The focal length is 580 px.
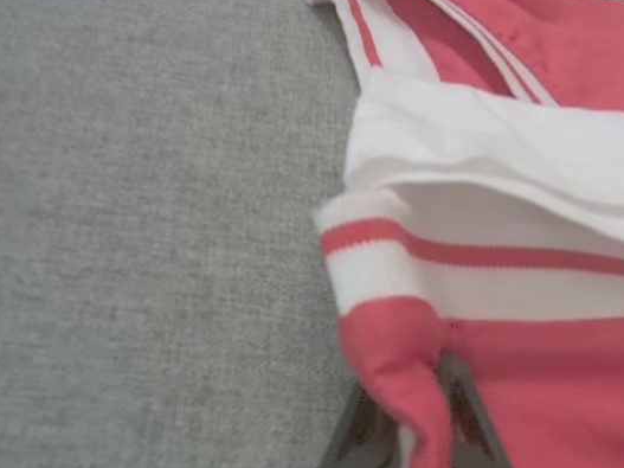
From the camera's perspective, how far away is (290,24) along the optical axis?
0.563 feet

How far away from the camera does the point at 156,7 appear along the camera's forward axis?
6.63 inches

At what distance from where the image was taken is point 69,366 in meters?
0.092

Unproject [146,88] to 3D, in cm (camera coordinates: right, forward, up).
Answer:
(-3.6, 14.2, 3.1)

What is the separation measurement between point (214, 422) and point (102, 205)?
4.9cm

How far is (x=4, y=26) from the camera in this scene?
15.4cm

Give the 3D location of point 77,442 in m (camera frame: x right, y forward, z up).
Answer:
(-0.033, 0.084, -0.029)

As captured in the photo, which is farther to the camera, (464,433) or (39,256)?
(39,256)

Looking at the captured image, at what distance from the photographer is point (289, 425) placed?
8.7 centimetres

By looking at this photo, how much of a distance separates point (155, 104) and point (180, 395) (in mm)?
72

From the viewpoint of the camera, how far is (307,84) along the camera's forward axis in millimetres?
150

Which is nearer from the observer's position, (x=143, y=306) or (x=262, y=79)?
(x=143, y=306)

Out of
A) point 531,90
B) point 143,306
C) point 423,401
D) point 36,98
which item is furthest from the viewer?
point 531,90

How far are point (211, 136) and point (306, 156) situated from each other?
20 millimetres

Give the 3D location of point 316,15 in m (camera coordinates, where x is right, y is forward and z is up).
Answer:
(0.002, 0.177, 0.061)

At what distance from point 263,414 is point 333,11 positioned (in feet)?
0.430

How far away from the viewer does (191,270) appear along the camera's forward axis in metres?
0.106

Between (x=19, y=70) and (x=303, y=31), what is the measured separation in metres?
0.069

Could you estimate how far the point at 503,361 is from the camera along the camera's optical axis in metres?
0.097

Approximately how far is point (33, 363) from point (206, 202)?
42 mm

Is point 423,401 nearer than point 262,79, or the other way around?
point 423,401

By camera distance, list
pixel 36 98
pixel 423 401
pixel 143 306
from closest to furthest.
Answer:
pixel 423 401
pixel 143 306
pixel 36 98

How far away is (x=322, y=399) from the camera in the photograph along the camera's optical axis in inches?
3.55
